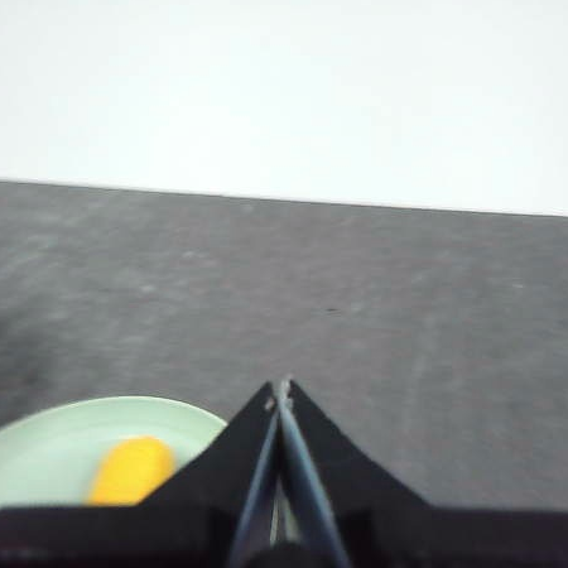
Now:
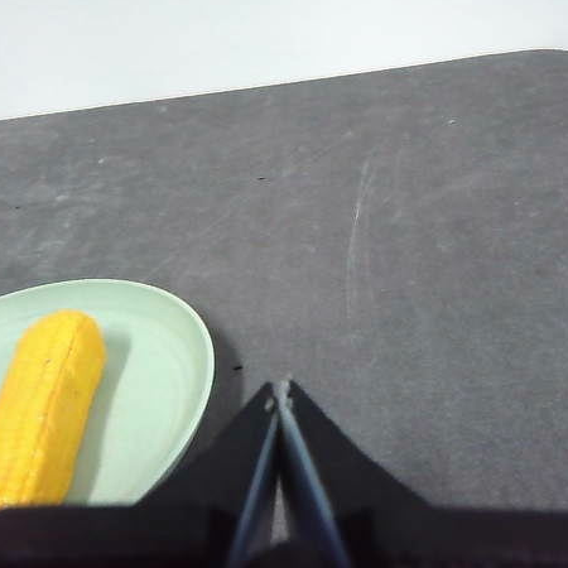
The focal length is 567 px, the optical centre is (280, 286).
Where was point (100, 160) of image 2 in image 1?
[186, 254]
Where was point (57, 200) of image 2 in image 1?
[143, 290]
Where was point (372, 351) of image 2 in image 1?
hidden
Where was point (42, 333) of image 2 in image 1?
[127, 460]
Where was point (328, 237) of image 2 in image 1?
[388, 394]
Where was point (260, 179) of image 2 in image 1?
[330, 311]
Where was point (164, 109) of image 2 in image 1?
[249, 208]
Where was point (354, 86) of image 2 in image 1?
[428, 223]
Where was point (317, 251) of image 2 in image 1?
[376, 407]
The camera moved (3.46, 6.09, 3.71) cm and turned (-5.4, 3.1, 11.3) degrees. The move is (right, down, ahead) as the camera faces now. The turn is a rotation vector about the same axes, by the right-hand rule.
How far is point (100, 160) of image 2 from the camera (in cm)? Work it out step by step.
Same point in image 1: (186, 254)
Lens distortion: small
Without the rotation = (186, 254) rotated by (5.4, -3.1, -11.3) degrees = (144, 222)
Disparity in y = 222 − 160 = 62 px
Pixels from centre = 222 − 286 = -64 px
Depth = (focal length × move down − pixels from centre × move ahead) ÷ disparity = (567 × 6.09 − (-64) × 3.71) ÷ 62 = (3453.03 − (-237.44)) ÷ 62 = 3690.47 ÷ 62 = 59.5 cm
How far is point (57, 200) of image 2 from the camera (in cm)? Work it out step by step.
Same point in image 1: (143, 290)
Lens distortion: small
Without the rotation = (143, 290) rotated by (5.4, -3.1, -11.3) degrees = (108, 267)
Disparity in y = 267 − 200 = 67 px
Pixels from centre = 267 − 286 = -19 px
Depth = (focal length × move down − pixels from centre × move ahead) ÷ disparity = (567 × 6.09 − (-19) × 3.71) ÷ 67 = (3453.03 − (-70.49)) ÷ 67 = 3523.52 ÷ 67 = 52.6 cm
